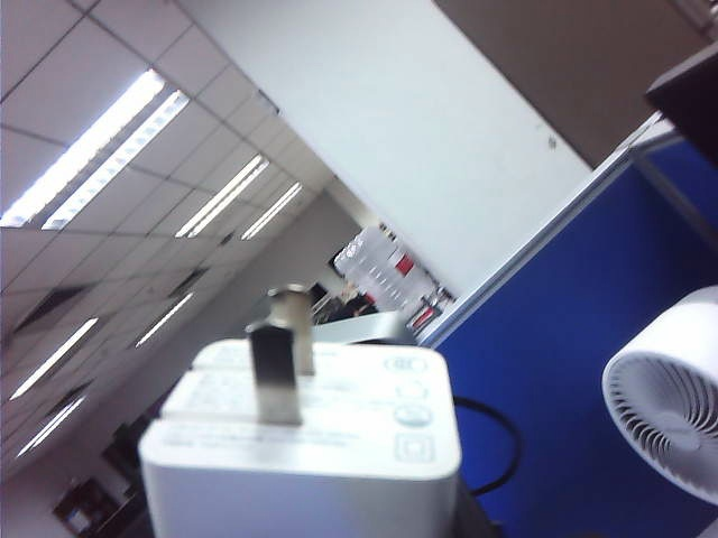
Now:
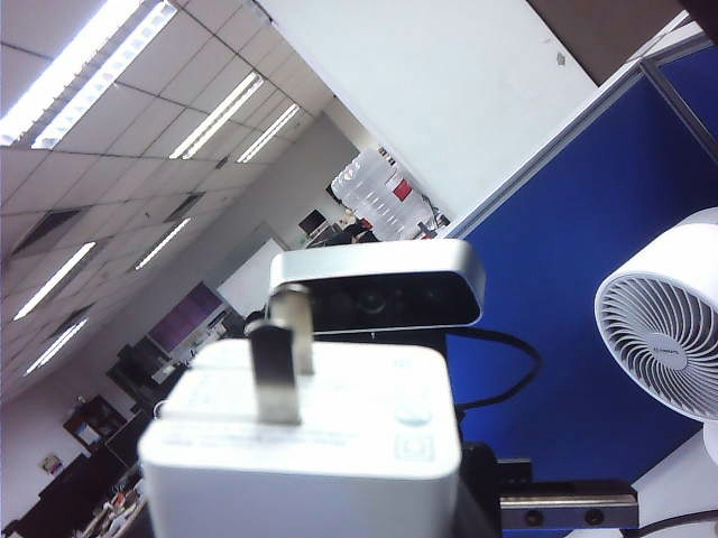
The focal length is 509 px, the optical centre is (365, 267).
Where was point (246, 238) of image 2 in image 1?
[248, 312]
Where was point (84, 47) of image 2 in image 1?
[100, 135]
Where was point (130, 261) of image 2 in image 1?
[131, 338]
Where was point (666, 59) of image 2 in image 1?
[653, 149]
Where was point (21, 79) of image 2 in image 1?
[37, 163]
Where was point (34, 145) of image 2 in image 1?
[44, 226]
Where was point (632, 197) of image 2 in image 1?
[630, 277]
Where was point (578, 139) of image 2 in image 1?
[574, 223]
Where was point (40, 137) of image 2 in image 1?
[51, 218]
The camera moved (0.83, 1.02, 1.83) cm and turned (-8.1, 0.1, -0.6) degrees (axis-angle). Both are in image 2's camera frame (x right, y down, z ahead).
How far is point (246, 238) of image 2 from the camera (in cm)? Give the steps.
Same point in image 1: (248, 312)
Lens distortion: small
Without the rotation = (248, 312) rotated by (8.1, -0.1, 0.6) degrees = (247, 239)
Disparity in x = 247 − 246 = 1 px, too small to triangulate
Depth ≈ 590.5 cm
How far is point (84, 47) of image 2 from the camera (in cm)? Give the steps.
Same point in image 1: (100, 135)
Lens distortion: small
Without the rotation = (100, 135) rotated by (8.1, -0.1, 0.6) degrees = (88, 52)
Disparity in y = 52 − 47 = 5 px, too small to triangulate
Depth ≈ 279.3 cm
